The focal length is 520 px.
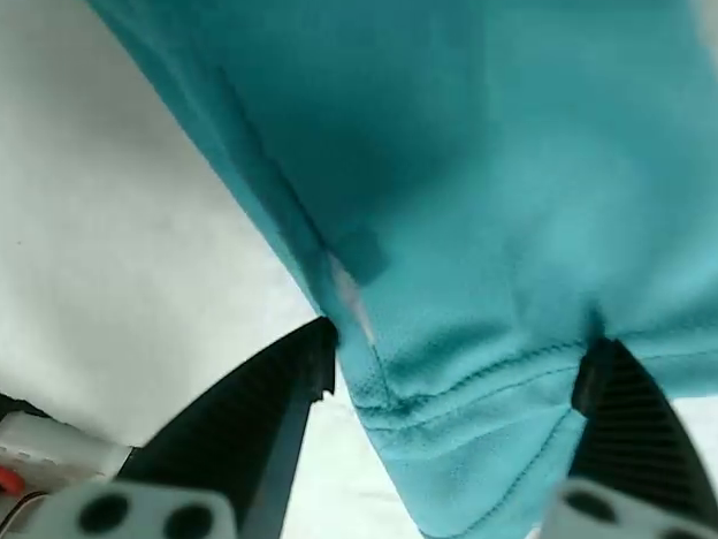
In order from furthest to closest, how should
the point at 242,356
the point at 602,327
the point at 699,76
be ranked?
the point at 242,356 → the point at 602,327 → the point at 699,76

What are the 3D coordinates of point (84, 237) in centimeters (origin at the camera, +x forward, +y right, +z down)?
(15.9, -8.3, -1.0)

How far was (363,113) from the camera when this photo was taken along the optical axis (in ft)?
0.370

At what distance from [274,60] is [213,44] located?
0.013 m

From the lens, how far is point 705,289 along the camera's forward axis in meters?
0.119

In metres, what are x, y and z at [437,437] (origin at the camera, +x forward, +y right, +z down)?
(0.156, 0.024, 0.050)

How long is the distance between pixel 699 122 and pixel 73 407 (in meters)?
0.234

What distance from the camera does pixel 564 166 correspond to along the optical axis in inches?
4.37

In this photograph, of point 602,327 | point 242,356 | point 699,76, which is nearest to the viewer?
point 699,76

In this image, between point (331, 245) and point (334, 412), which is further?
point (334, 412)

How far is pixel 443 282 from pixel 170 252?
3.21 inches

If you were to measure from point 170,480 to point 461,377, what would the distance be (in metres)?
0.086

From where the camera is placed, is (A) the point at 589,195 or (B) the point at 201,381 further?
(B) the point at 201,381

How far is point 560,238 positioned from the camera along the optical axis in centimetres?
12.1

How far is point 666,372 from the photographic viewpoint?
13.2cm

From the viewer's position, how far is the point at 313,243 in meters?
0.134

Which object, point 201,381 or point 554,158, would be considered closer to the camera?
point 554,158

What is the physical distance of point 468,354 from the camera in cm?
14.1

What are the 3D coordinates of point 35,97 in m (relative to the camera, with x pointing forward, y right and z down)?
(0.133, -0.082, -0.044)

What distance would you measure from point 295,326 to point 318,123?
0.071m

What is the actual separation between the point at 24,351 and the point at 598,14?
0.705 feet

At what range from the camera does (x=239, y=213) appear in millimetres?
143

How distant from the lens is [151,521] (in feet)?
0.231
